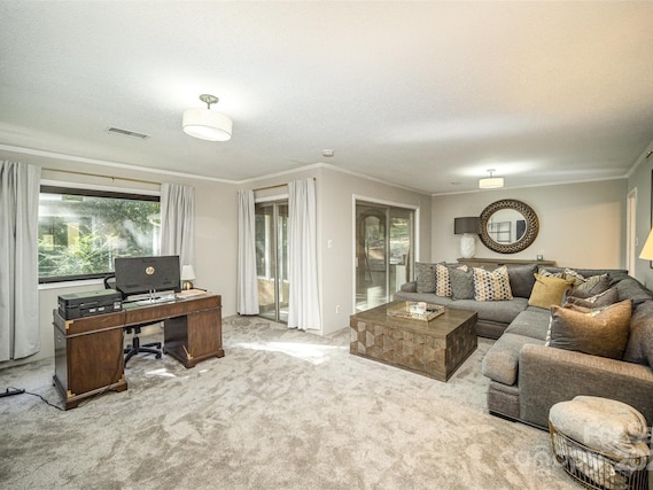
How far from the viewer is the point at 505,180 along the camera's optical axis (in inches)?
207

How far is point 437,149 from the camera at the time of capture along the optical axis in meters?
3.44

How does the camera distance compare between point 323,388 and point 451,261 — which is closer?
point 323,388

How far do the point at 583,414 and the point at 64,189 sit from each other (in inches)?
205

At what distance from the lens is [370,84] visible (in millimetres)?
1948

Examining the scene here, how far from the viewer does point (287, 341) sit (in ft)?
12.9

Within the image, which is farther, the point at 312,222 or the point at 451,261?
the point at 451,261

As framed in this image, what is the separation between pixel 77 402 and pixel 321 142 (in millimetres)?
3115

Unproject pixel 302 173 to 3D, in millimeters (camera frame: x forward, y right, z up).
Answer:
(4360, -336, 1022)

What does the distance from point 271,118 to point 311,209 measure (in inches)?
69.9

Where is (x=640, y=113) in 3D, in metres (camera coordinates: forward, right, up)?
(2.35, 2.52, 1.06)

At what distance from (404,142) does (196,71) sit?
210 centimetres

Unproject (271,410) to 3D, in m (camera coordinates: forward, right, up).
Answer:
(2.38, -0.42, -1.29)

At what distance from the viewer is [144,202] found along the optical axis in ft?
14.4

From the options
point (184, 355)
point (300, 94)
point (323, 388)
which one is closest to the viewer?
point (300, 94)

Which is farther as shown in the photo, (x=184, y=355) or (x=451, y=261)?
(x=451, y=261)

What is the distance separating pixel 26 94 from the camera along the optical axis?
2.15 meters

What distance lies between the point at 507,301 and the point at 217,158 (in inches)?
169

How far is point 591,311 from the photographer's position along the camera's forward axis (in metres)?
2.15

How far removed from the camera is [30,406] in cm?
251

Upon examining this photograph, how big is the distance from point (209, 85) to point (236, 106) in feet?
1.06

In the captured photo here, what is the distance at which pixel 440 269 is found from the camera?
4.63 m

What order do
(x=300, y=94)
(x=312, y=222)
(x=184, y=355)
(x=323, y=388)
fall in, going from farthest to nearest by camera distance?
(x=312, y=222)
(x=184, y=355)
(x=323, y=388)
(x=300, y=94)
